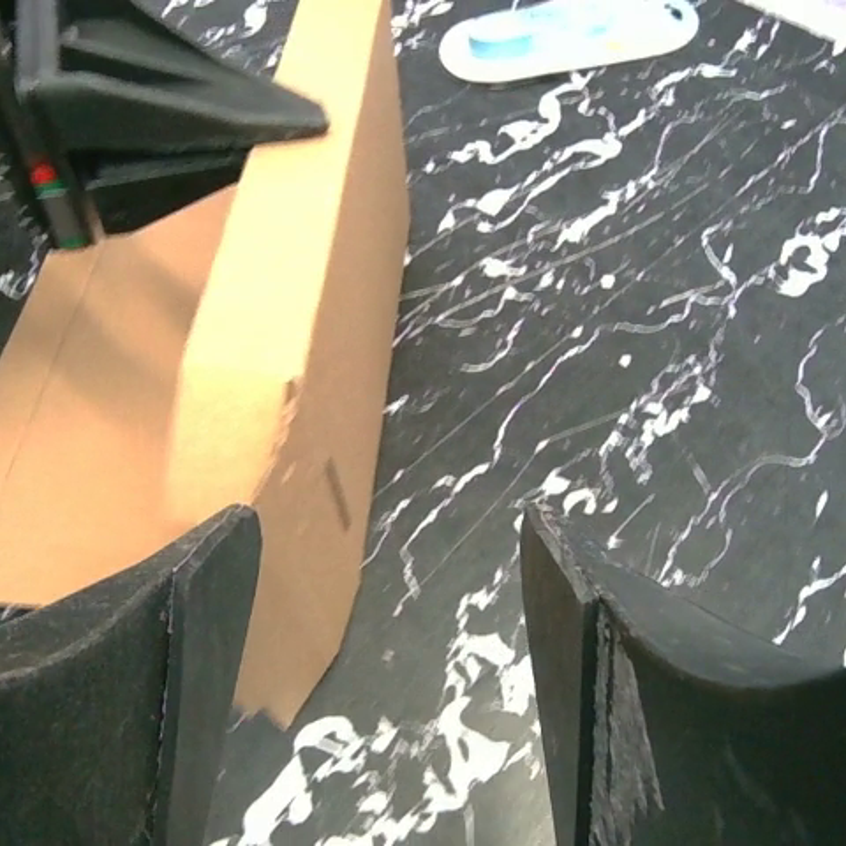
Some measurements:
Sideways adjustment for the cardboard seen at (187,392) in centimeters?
left: 5.1
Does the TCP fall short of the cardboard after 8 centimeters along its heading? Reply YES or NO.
NO
